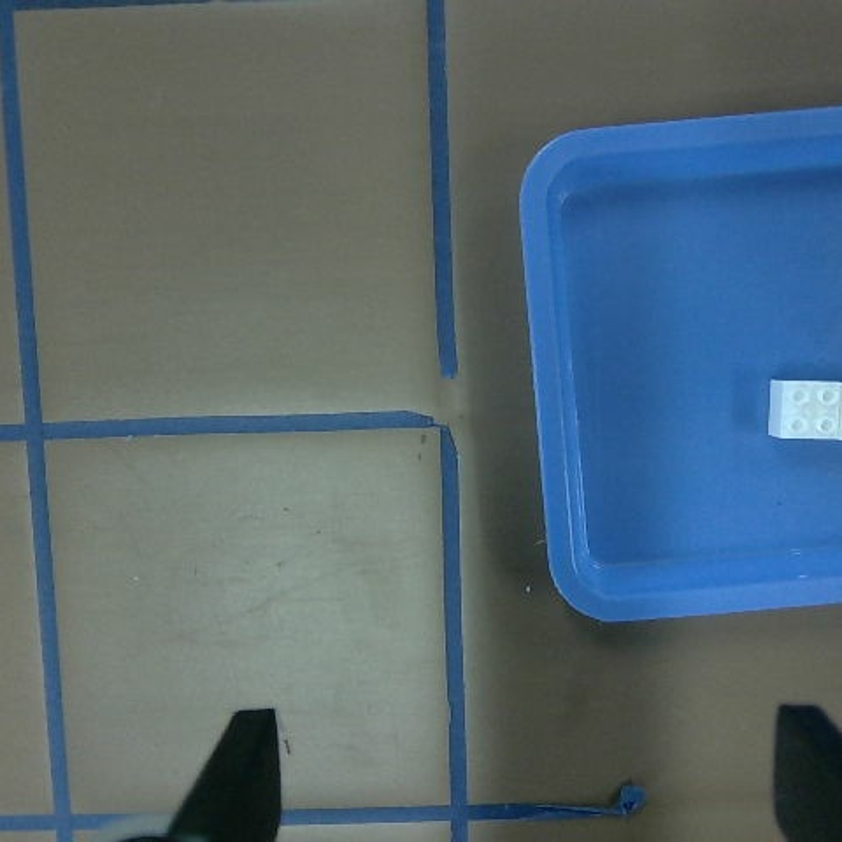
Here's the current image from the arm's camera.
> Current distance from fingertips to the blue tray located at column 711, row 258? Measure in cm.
35.9
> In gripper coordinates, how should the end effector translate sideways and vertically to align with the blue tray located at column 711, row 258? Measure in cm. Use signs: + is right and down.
12.6, -11.9
